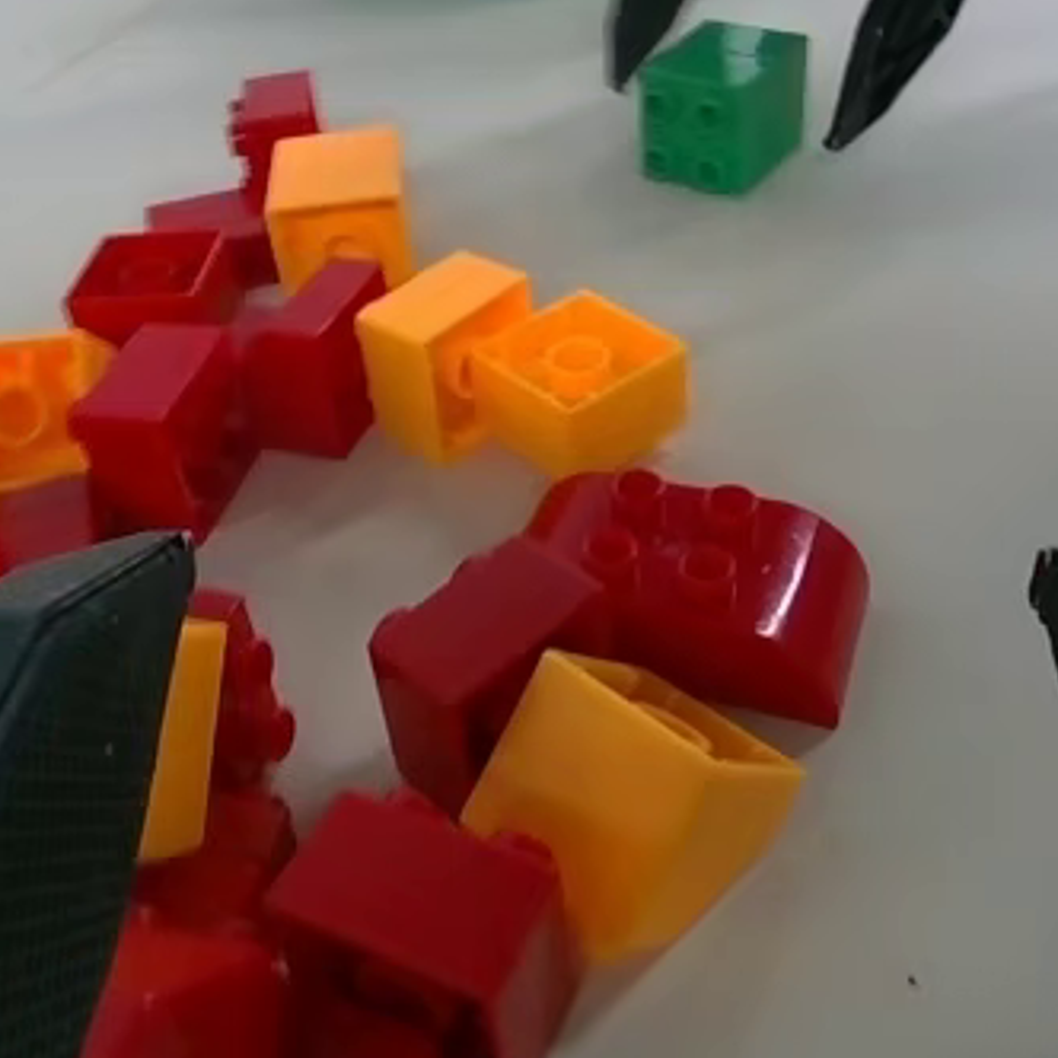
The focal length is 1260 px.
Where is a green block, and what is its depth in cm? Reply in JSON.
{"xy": [721, 94], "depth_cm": 30.6}
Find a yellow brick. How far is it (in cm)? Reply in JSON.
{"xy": [578, 387], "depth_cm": 23.0}
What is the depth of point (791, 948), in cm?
16.0
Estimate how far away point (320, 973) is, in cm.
14.2
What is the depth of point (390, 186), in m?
0.28
